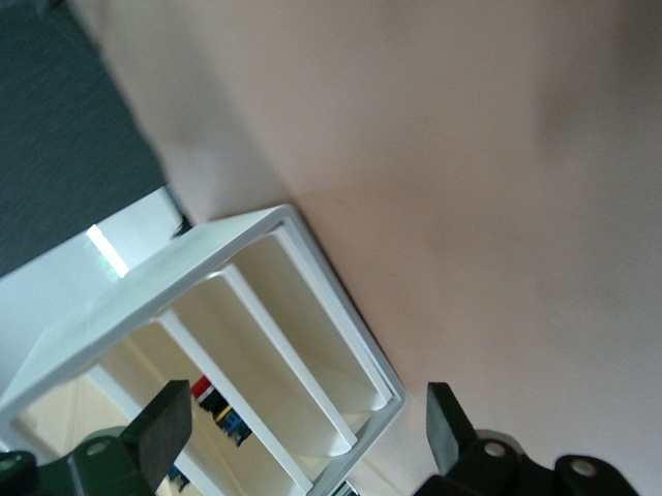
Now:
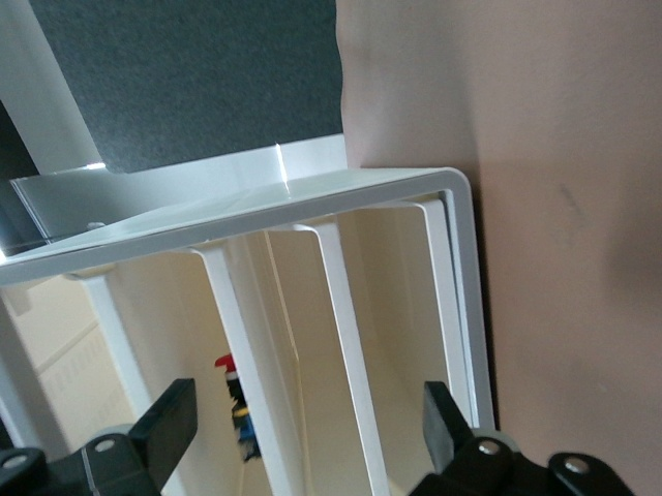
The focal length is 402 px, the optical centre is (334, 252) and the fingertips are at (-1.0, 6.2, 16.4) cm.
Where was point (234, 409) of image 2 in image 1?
[214, 417]
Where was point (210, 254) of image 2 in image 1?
[166, 315]
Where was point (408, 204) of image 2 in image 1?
[266, 234]
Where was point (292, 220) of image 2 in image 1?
[207, 273]
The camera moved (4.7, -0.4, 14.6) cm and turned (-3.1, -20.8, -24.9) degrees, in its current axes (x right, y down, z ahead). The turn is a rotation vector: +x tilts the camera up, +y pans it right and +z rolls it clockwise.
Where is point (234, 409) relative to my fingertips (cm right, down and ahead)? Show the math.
In image 1: (214, 417)
Lens distortion: small
With the camera's turn undone = (214, 417) rotated by (3.1, 20.8, 24.9) degrees = (311, 353)
Parallax in x = 311 - 234 = 77 px
Pixels from centre = 311 - 334 = -23 px
Depth = (focal length * move right - pixels from centre * move ahead) / parallax = (402 * 4.7 - (-23) * 14.6) / 77 = (1889.4 - (-335.8)) / 77 = 2225.2 / 77 = 28.9 cm
Right of the camera = (x - centre x) * depth / focal length = (234 - 334) * 28.9 / 402 = -7.2 cm
Down from the camera = (y - centre y) * depth / focal length = (409 - 252) * 28.9 / 402 = 11.3 cm
From the fingertips = (right, down, depth) - fingertips = (-7.2, 11.3, 28.9) - (-1.0, 6.2, 16.4) = (-6.2, 5.1, 12.5) cm
Is that point where the fingertips would close? no
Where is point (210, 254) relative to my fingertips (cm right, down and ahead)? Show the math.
In image 1: (166, 315)
Lens distortion: small
With the camera's turn undone = (166, 315) rotated by (3.1, 20.8, 24.9) degrees = (312, 249)
Parallax in x = 312 - 210 = 102 px
Pixels from centre = 312 - 334 = -22 px
Depth = (focal length * move right - pixels from centre * move ahead) / parallax = (402 * 4.7 - (-22) * 14.6) / 102 = (1889.4 - (-321.2)) / 102 = 2210.6 / 102 = 21.7 cm
Right of the camera = (x - centre x) * depth / focal length = (210 - 334) * 21.7 / 402 = -6.7 cm
Down from the camera = (y - centre y) * depth / focal length = (254 - 252) * 21.7 / 402 = 0.1 cm
From the fingertips = (right, down, depth) - fingertips = (-6.7, 0.1, 21.7) - (-1.0, 6.2, 16.4) = (-5.7, -6.1, 5.3) cm
Is that point where the fingertips would close? no
